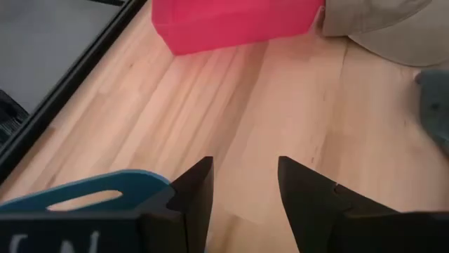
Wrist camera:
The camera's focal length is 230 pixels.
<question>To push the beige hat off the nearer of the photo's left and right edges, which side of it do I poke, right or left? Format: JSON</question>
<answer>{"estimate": "left"}</answer>
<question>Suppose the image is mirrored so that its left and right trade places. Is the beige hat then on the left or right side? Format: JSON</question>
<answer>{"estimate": "left"}</answer>
